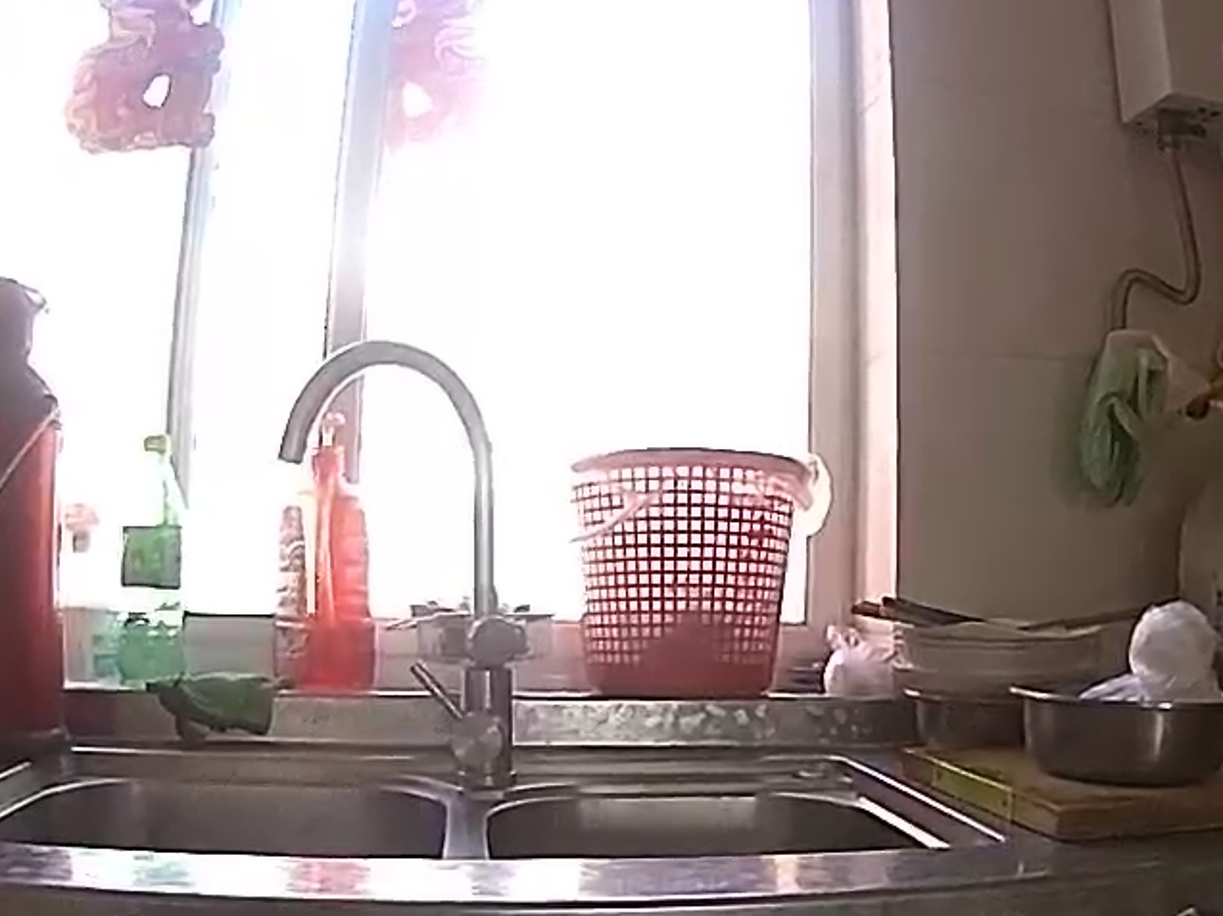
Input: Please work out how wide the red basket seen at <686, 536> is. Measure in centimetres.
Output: 18.7 cm
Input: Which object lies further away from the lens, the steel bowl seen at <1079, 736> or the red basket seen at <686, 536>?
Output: The red basket
